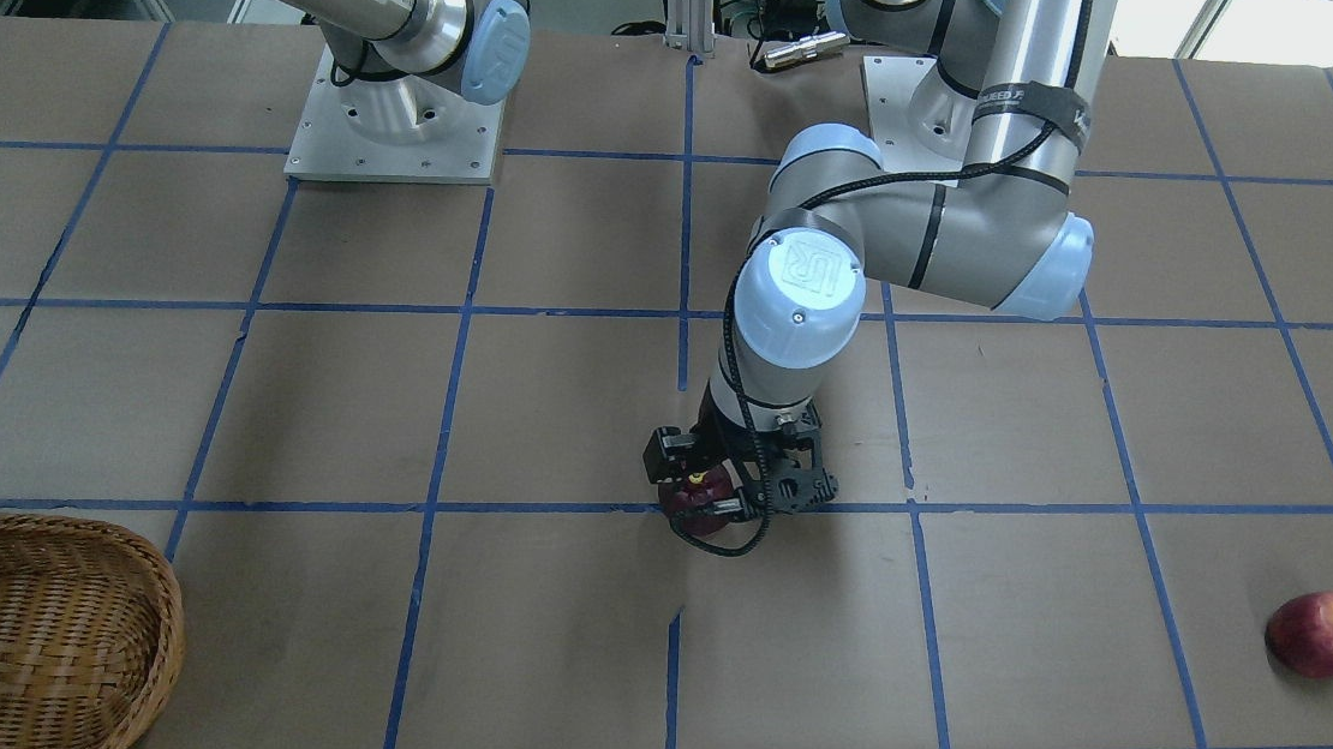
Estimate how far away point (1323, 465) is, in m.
0.908
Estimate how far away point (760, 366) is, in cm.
53.6
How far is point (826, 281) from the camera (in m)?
0.500
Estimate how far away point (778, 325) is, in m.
0.493
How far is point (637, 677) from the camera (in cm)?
76.9
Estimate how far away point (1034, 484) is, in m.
0.885
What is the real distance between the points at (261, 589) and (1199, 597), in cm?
91.3
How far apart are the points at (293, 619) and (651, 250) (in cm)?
54.1
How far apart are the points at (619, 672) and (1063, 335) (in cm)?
62.3
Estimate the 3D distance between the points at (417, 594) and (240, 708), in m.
0.169
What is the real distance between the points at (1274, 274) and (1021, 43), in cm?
67.9
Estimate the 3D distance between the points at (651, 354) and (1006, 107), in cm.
50.3
